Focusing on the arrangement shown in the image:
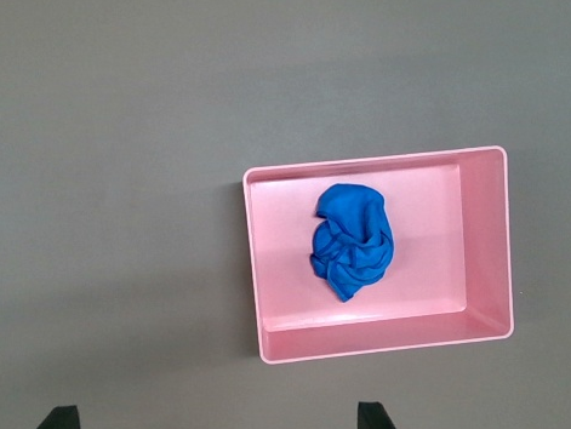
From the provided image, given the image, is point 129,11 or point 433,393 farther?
point 433,393

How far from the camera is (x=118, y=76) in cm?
62.7

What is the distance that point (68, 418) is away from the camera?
0.136m

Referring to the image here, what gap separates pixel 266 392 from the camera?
668 millimetres

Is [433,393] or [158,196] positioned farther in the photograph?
[433,393]

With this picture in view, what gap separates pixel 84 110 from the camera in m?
0.624

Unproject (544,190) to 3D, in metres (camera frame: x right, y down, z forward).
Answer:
(0.368, -0.033, 0.696)

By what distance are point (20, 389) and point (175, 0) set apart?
58.5 cm

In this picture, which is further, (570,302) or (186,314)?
(570,302)

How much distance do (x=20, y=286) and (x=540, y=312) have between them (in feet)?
2.459

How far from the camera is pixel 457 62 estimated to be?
0.674 meters

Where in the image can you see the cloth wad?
(350, 240)

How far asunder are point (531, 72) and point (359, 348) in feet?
1.481

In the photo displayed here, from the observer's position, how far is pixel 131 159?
634 mm

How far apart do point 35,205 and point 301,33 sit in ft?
1.419

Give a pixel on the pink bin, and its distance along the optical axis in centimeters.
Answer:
(427, 246), 68.1 centimeters

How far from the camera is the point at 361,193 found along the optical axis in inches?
25.24

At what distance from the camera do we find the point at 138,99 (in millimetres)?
631

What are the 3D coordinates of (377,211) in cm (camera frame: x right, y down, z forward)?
(12.1, -0.3, 63.3)
